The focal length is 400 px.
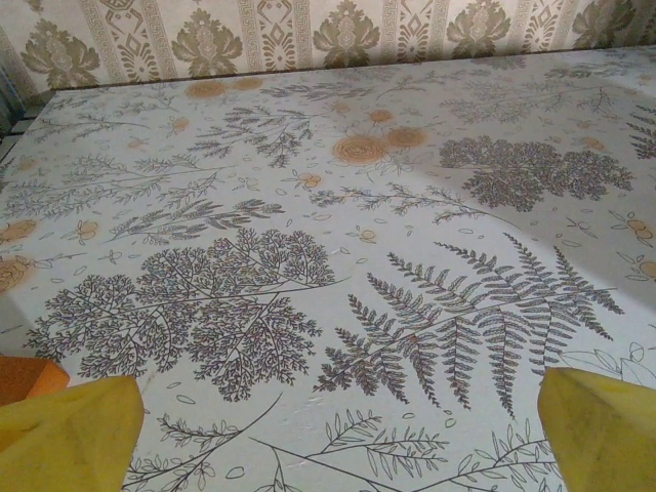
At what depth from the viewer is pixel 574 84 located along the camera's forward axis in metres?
0.378

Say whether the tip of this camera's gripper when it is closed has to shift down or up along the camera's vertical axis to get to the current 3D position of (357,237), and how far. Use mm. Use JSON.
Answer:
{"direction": "up", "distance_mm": 40}

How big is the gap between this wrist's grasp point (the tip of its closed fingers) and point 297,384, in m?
0.088

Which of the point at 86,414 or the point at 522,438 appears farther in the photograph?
the point at 522,438

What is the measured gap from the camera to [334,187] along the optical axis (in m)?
0.274

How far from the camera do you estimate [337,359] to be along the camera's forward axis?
0.604 ft

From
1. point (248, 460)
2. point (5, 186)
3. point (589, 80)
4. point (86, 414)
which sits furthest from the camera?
point (589, 80)

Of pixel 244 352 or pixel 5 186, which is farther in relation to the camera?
pixel 5 186

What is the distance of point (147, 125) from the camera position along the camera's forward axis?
341mm

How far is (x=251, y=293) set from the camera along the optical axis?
0.695 feet

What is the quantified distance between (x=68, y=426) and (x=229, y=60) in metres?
0.413

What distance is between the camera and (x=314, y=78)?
1.310 feet

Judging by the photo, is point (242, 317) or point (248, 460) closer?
point (248, 460)

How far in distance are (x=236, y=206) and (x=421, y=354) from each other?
15.1cm

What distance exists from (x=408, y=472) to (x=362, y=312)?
75 millimetres

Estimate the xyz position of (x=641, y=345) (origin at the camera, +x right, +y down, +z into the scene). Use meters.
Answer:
(0.145, 0.047, 0.185)

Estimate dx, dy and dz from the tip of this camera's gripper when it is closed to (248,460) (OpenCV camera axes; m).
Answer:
(-0.034, 0.049, 0.061)

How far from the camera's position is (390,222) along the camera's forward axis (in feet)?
0.813

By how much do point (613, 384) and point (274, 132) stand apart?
29.4cm

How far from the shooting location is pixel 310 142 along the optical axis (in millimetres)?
314

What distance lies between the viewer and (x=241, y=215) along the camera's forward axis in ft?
0.839

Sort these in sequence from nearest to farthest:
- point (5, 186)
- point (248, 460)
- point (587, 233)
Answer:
point (248, 460), point (587, 233), point (5, 186)

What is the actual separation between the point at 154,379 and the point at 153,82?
1.134 feet

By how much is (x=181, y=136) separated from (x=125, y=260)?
138 millimetres

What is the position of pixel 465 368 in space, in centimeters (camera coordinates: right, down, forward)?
(6.1, 5.5, 17.9)

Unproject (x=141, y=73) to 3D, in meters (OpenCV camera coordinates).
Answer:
(-0.196, -0.179, 0.409)

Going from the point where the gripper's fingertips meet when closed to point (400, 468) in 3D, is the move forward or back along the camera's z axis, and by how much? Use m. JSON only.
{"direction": "forward", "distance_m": 0.058}
